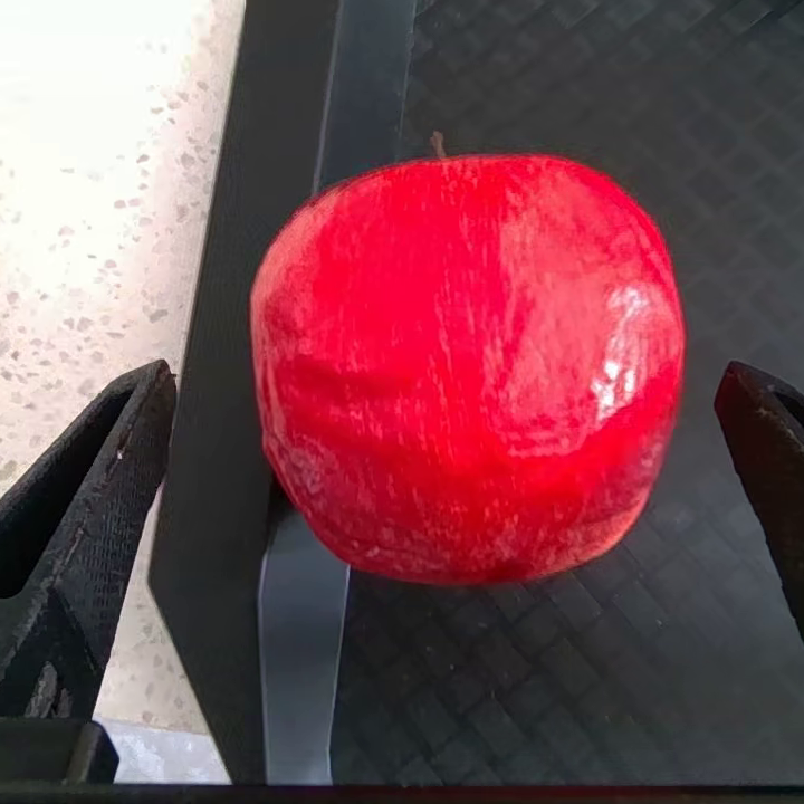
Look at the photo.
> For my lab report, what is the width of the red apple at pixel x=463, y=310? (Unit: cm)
6.8 cm
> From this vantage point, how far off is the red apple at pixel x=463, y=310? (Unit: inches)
4.0 in
